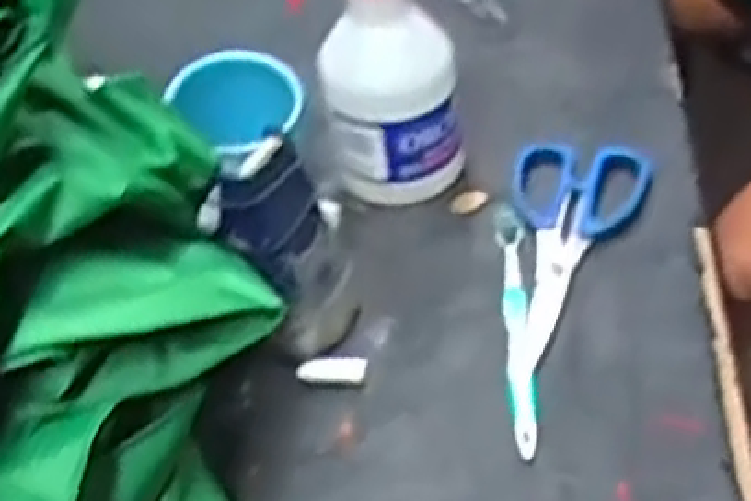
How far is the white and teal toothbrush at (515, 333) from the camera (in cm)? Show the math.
Edges: (510, 207), (523, 459)
Actual size parallel to the image plane: about 13.8 cm
Size in pixels = sqrt((523 - 510)^2 + (459 - 207)^2) = 252 px
Focal length: about 1120 px
Distance = focal length * actual size / size in pixels = 1120 * 13.8 / 252 = 61.3 cm
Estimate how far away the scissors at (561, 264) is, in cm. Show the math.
Edges: (532, 145), (532, 372)
Actual size parallel to the image plane: about 13.2 cm
Size in pixels = 372 - 145 = 227 px
Distance = focal length * actual size / size in pixels = 1120 * 13.2 / 227 = 65.1 cm
